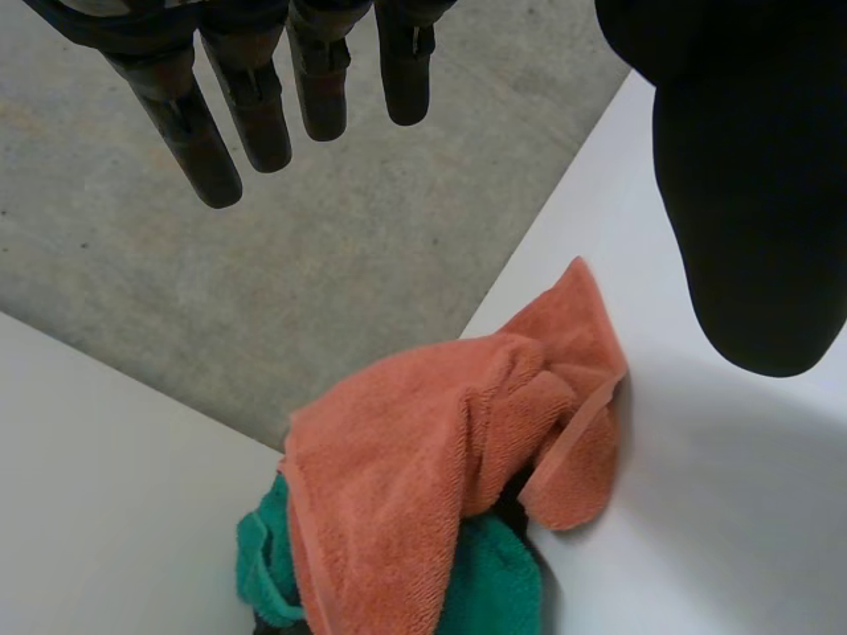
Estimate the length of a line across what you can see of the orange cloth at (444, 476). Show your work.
True span ≈ 22.0 cm
Edges: (293, 555), (614, 388)
Apparent span = sqrt((614 - 293)^2 + (555 - 388)^2) = 362 px
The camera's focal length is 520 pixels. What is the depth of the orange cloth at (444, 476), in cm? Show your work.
Depth = focal length * true span / apparent span = 520 * 22.0 / 362 = 31.6 cm
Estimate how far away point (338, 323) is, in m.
0.699
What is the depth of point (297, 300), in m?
0.686
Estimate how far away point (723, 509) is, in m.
0.232
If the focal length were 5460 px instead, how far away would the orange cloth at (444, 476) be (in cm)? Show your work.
Depth = focal length * true span / apparent span = 5460 * 22.0 / 362 = 331.8 cm
